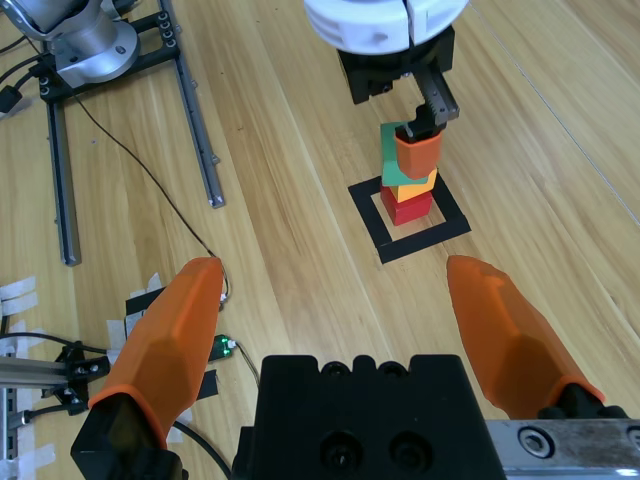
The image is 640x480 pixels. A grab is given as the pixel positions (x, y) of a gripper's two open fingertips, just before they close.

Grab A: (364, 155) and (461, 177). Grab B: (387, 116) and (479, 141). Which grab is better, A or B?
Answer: B

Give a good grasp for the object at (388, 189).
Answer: [[412, 106], [446, 145]]

